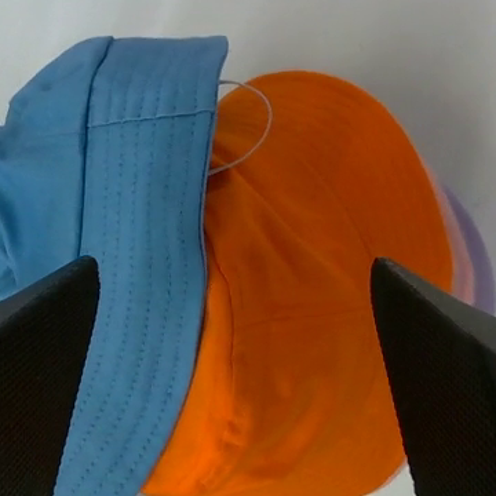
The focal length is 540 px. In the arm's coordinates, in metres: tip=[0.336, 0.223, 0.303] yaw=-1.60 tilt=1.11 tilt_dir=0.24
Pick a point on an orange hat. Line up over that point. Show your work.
Orange hat: pixel (287, 431)
Going straight down, the gripper lands at: (338, 270)
Error right in the image ≈ -0.020 m
Error up in the image ≈ -0.064 m
Image right, in the arm's axes = (cos(yaw), sin(yaw)) = (cos(-1.60), sin(-1.60)) = (-0.029, -1.000)
Image up, in the arm's axes = (-sin(yaw), cos(yaw)) = (1.000, -0.029)
Move = error right · image right + error up · image up = -0.020 · (-0.029, -1.000) + (-0.064) · (1.000, -0.029) = (-0.063, 0.022) m
New position = tip + move = (0.336, 0.223) + (-0.063, 0.022) = (0.273, 0.245) m
Distance to move = √((-0.063)² + 0.022²) = 0.067 m
Lined up already (within 0.02 m)? 0.067 ≥ 0.02, so no
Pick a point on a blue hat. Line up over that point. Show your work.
Blue hat: pixel (94, 166)
Going straight down, the gripper lands at: (338, 270)
Error right in the image ≈ -0.070 m
Error up in the image ≈ 0.039 m
Image right, in the arm's axes = (cos(yaw), sin(yaw)) = (cos(-1.60), sin(-1.60)) = (-0.029, -1.000)
Image up, in the arm's axes = (-sin(yaw), cos(yaw)) = (1.000, -0.029)
Move = error right · image right + error up · image up = -0.070 · (-0.029, -1.000) + 0.039 · (1.000, -0.029) = (0.041, 0.069) m
New position = tip + move = (0.336, 0.223) + (0.041, 0.069) = (0.377, 0.292) m
Distance to move = √(0.041² + 0.069²) = 0.080 m
Lined up already (within 0.02 m)? 0.080 ≥ 0.02, so no
